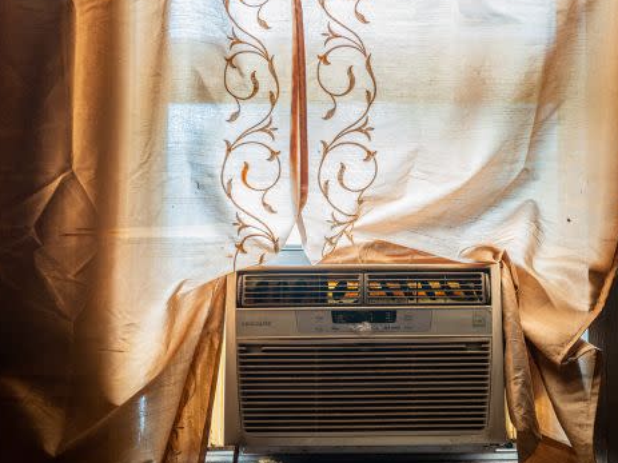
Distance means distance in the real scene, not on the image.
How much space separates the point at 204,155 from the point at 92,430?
51 centimetres

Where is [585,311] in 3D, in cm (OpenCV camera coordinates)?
(49, 14, 134)

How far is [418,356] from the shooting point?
139cm

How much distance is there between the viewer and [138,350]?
1396 mm

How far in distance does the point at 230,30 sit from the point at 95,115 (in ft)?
0.91

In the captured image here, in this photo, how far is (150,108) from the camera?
138 cm

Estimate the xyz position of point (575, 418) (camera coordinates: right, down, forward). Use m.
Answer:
(0.47, 0.33, 1.35)

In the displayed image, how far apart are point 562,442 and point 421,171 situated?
21.7 inches

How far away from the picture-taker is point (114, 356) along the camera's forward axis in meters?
1.39

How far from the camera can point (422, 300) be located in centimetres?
138

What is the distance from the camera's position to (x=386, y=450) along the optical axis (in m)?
1.43

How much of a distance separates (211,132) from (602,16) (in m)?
0.72

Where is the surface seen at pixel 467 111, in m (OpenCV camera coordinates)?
(0.28, -0.21, 1.36)

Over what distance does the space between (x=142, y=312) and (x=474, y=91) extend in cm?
70

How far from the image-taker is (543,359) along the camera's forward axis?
1.38 meters

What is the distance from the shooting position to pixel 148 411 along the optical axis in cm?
140

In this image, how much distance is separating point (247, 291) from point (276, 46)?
440 mm

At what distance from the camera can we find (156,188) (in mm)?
1388
